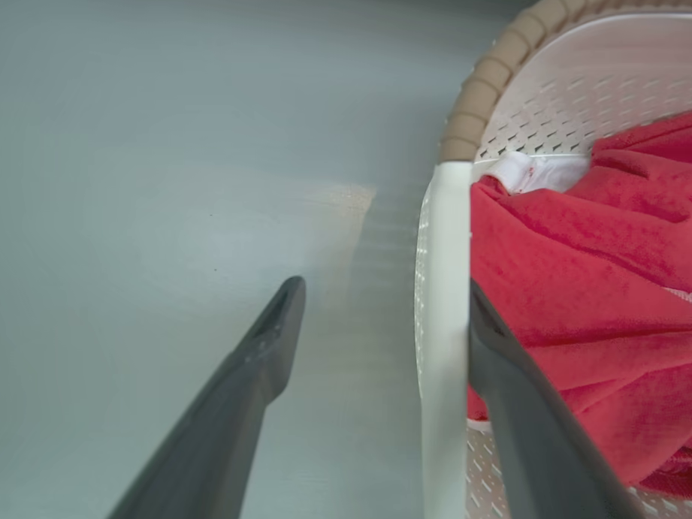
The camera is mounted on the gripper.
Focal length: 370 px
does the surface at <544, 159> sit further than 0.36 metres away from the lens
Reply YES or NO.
NO
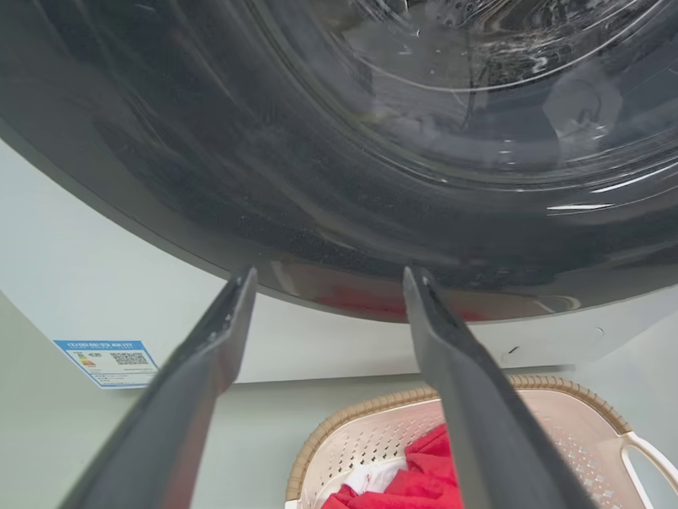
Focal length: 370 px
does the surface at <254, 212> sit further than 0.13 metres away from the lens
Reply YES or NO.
YES
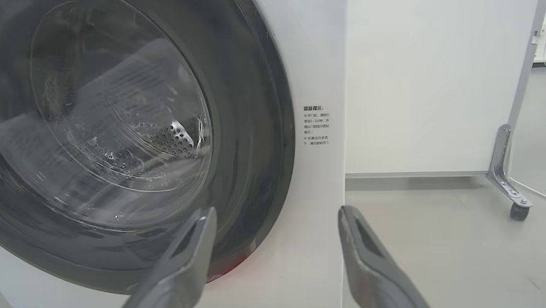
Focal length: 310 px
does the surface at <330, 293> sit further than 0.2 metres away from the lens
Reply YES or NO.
YES
